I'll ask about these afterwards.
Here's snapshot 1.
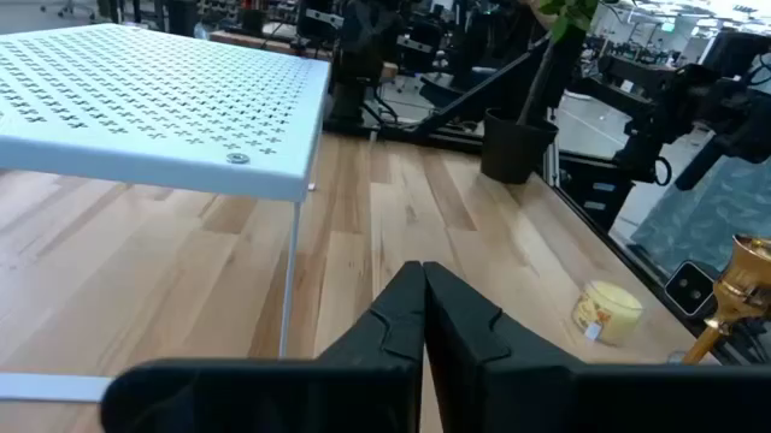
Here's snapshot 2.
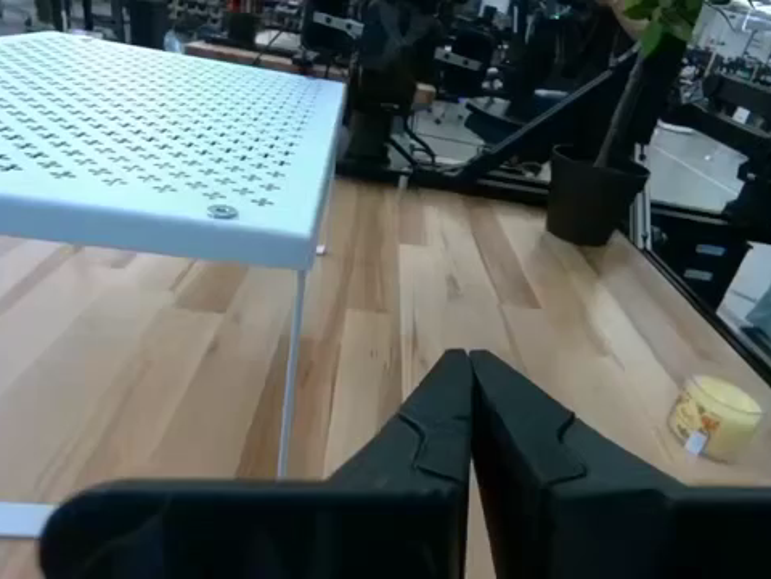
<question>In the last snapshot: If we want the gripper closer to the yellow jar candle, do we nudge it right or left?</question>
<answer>right</answer>
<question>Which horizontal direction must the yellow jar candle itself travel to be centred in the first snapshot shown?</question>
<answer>left</answer>
